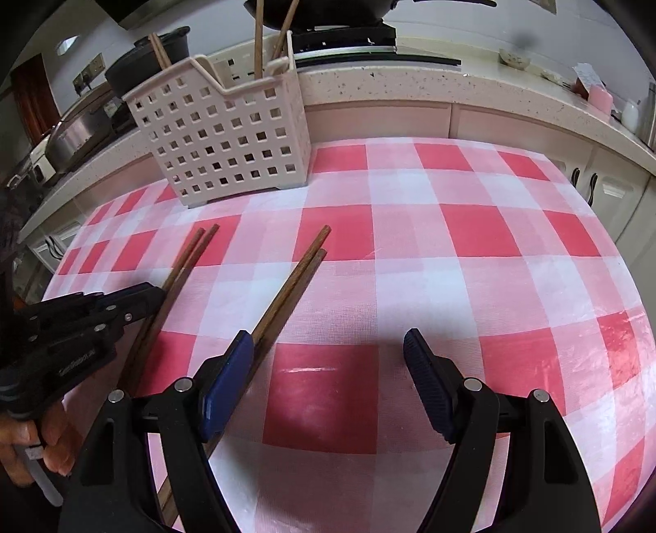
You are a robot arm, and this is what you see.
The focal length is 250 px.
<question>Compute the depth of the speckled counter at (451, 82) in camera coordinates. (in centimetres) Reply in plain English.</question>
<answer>About 18.6 cm.</answer>
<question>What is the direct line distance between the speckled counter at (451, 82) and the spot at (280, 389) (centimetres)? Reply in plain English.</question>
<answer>My estimate is 30.7 cm.</answer>
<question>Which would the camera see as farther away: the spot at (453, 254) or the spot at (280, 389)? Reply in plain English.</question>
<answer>I'd go with the spot at (453, 254).</answer>
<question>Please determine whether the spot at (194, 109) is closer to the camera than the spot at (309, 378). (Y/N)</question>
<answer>N</answer>
